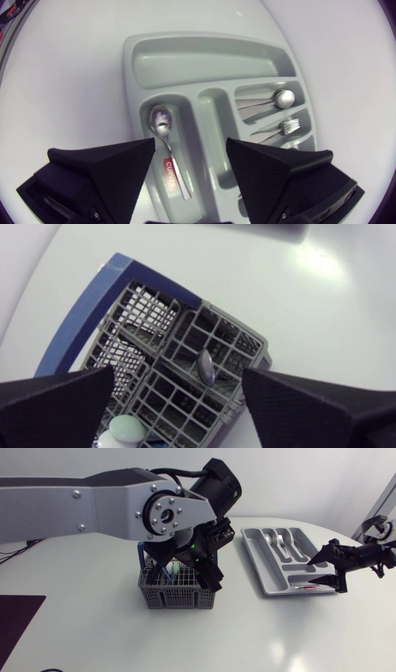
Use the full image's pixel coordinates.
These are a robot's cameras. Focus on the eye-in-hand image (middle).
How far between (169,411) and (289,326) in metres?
0.175

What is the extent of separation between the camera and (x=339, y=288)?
10.44 inches

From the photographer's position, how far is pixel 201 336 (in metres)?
0.194

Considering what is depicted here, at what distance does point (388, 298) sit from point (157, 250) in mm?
356

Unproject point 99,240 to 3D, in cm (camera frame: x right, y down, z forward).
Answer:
(-20.3, -19.3, 44.4)

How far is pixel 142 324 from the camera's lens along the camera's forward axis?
0.691 ft

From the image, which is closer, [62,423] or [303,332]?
[62,423]

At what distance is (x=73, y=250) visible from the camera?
473mm

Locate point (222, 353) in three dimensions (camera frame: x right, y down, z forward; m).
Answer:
(0.019, 0.014, 0.185)

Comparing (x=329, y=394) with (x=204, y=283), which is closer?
(x=329, y=394)

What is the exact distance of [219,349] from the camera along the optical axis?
0.615 ft

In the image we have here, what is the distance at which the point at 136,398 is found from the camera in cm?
19.7

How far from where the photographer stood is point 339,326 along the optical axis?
0.847 feet

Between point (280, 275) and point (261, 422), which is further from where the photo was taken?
point (280, 275)

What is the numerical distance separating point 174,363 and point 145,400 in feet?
0.134

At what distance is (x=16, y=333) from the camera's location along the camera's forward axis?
0.503 m

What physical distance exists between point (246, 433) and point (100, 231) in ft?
1.524
